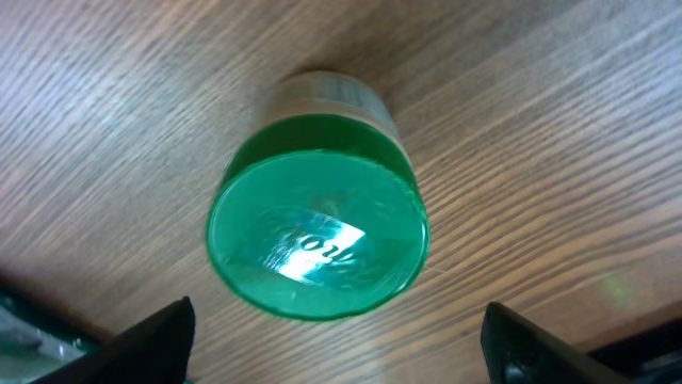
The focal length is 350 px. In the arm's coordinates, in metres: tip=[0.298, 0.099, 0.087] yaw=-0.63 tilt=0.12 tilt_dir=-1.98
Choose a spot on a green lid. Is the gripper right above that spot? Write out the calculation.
Green lid: pixel (318, 229)
Going straight down, the gripper lands at: (336, 281)
Gap right in the image ≈ -0.005 m
Gap up in the image ≈ 0.020 m
Image right, in the arm's axes = (cos(yaw), sin(yaw)) = (cos(-0.63), sin(-0.63)) = (0.808, -0.589)
Image up, in the arm's axes = (-sin(yaw), cos(yaw)) = (0.589, 0.808)
Move = gap right * image right + gap up * image up = -0.005 * (0.808, -0.589) + 0.020 * (0.589, 0.808) = (0.008, 0.019) m
New position = tip + move = (0.298, 0.099) + (0.008, 0.019) = (0.306, 0.118) m
Distance to move = sqrt(0.008^2 + 0.019^2) = 0.021 m
Lined up (within 0.02 m)? 0.021 >= 0.02, so no
